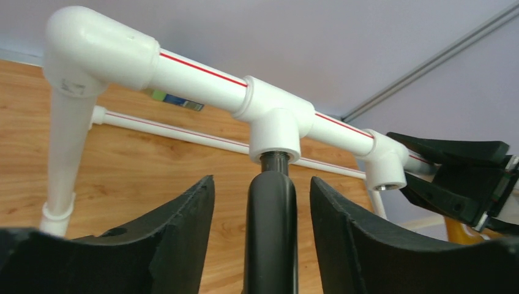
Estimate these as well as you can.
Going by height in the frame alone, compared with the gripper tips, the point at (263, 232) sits lower.
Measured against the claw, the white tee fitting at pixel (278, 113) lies right.
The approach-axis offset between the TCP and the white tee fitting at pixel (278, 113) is 59 millimeters.
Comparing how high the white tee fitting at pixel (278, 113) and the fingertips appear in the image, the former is higher.
